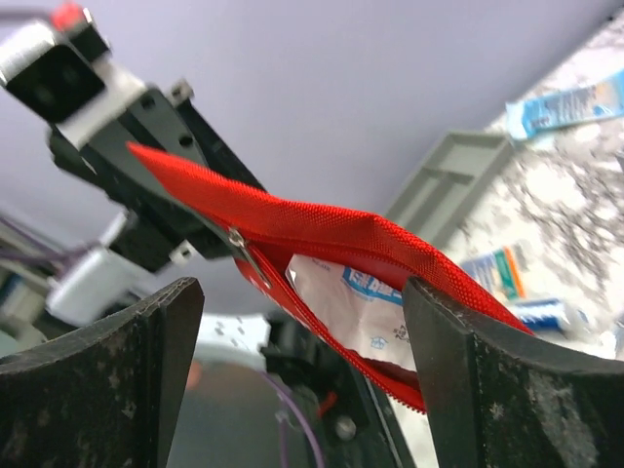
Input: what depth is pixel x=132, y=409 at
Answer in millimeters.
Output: About 93 mm from the camera.
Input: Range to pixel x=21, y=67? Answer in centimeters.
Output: About 19.6 cm.
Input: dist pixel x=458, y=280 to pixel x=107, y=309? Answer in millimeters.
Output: Roughly 485 mm.
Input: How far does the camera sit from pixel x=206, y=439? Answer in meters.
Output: Pixel x=206, y=439 sits about 0.730 m away.
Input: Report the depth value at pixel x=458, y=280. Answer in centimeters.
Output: The camera is 11.4 cm from pixel x=458, y=280.
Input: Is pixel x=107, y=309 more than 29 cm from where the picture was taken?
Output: yep
